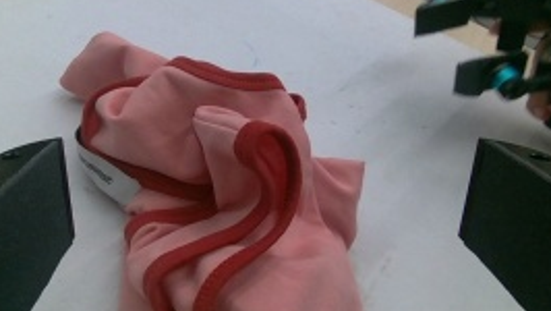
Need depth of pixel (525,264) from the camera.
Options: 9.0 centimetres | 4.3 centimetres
9.0 centimetres

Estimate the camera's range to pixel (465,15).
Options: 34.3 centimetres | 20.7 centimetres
34.3 centimetres

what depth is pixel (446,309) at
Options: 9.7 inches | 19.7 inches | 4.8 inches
9.7 inches

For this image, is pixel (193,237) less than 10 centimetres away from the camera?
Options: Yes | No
No

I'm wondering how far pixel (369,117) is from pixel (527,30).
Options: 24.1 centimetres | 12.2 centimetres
12.2 centimetres

